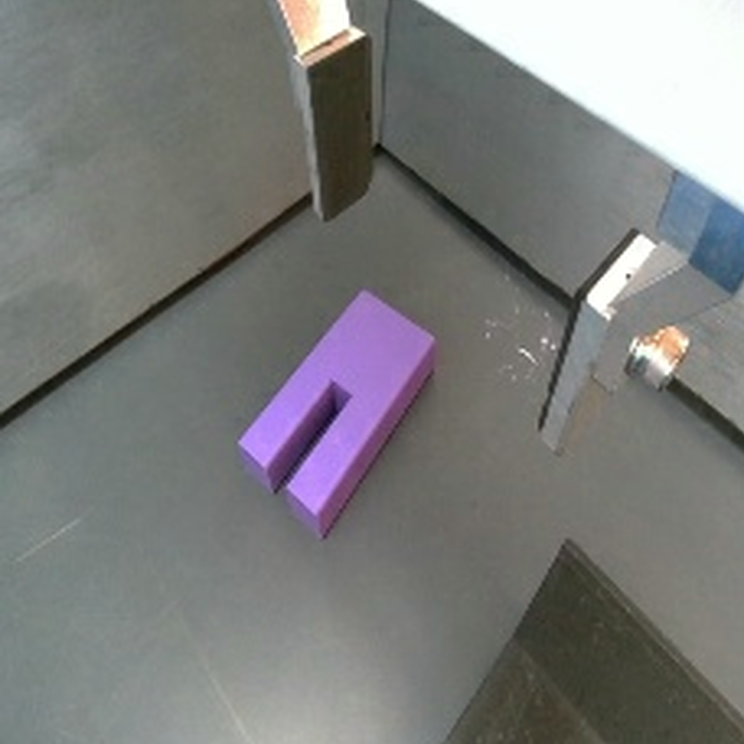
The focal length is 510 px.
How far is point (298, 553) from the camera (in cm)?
24.5
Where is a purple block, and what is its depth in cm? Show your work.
Position in the image: (360, 380)
Edges: (292, 377), (383, 441)
Size in the image = √((383 - 292)² + (441 - 377)²) = 111 px
Real size ≈ 5.4 cm
Depth = focal length · real size / size in the image = 510 · 5.4 / 111 = 24.8 cm
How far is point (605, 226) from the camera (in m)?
0.30
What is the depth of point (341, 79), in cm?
14.0
